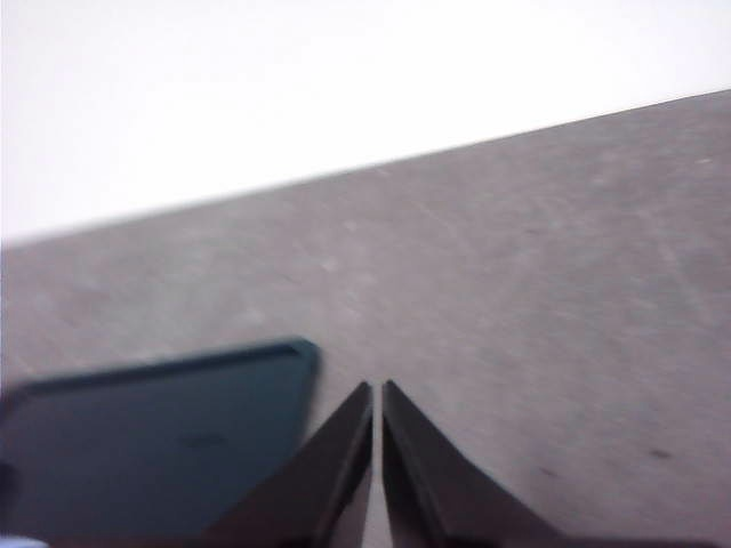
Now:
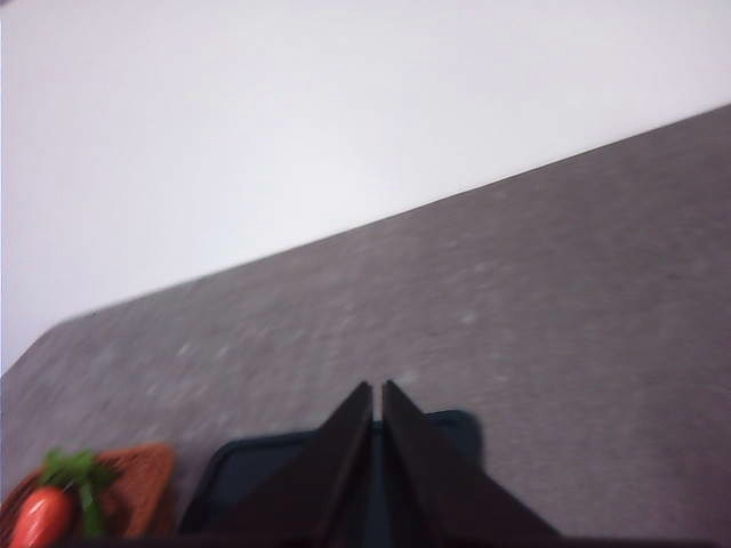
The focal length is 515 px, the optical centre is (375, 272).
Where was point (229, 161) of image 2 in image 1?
[92, 97]
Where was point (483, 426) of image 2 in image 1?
[324, 352]
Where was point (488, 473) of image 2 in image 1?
[319, 393]
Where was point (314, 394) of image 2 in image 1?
[140, 332]
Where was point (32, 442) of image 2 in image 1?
out of view
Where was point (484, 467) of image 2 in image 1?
[316, 388]
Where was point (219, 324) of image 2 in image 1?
[49, 274]
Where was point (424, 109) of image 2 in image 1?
[314, 72]
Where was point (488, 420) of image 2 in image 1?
[330, 347]
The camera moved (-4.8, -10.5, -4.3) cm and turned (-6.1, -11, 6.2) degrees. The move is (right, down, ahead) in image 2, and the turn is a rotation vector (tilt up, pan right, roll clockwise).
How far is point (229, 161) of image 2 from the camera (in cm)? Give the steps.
Match in image 1: (92, 97)
Lens distortion: small
Corrected for the turn = (92, 97) rotated by (6.1, 11, -6.2) degrees = (183, 77)
Parallax in y = 77 - 161 = -84 px
Pixels from centre = 77 - 272 = -195 px
Depth = (focal length · move down - pixels from centre · move ahead) / parallax = (515 · (-10.5) - (-195) · (-4.3)) / (-84) = (-5407.5 - 838.5) / (-84) = -6246 / (-84) = 74.4 cm
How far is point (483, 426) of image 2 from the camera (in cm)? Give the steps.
Match in image 1: (324, 352)
Lens distortion: small
Corrected for the turn = (324, 352) rotated by (6.1, 11, -6.2) degrees = (429, 296)
Parallax in y = 296 - 426 = -130 px
Pixels from centre = 296 - 272 = 24 px
Depth = (focal length · move down - pixels from centre · move ahead) / parallax = (515 · (-10.5) - 24 · (-4.3)) / (-130) = (-5407.5 - (-103.2)) / (-130) = -5304.3 / (-130) = 40.8 cm
